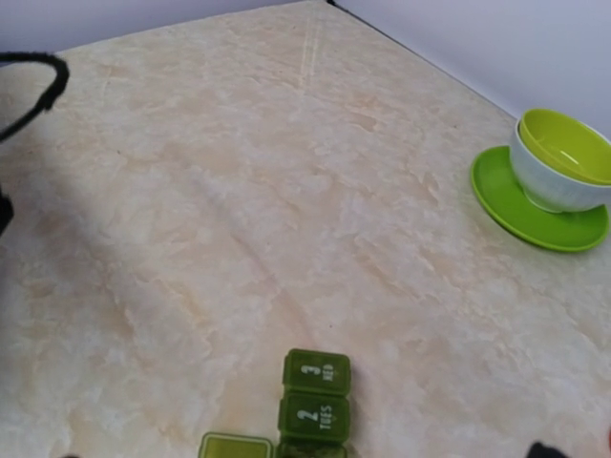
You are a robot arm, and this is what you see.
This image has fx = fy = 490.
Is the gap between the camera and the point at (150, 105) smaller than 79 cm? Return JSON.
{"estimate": true}
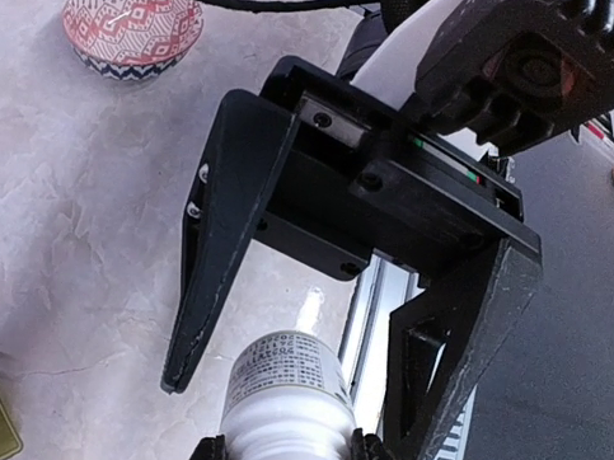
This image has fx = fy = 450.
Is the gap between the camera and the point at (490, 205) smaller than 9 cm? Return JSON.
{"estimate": false}
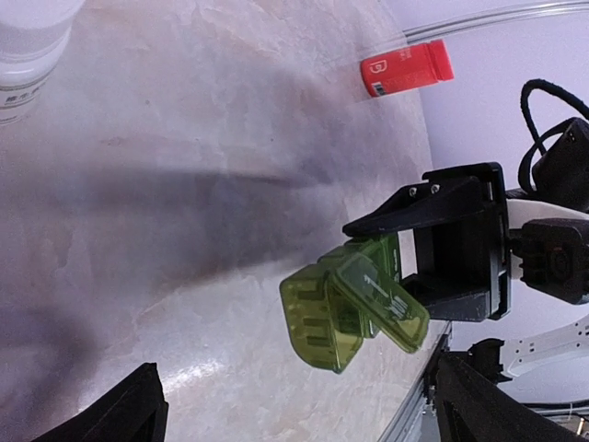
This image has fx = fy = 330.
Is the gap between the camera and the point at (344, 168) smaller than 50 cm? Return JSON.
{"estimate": true}
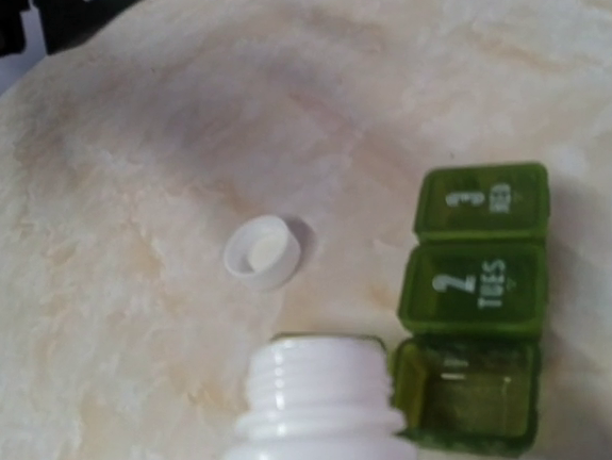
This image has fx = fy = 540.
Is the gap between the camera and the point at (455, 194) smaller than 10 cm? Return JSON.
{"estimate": false}
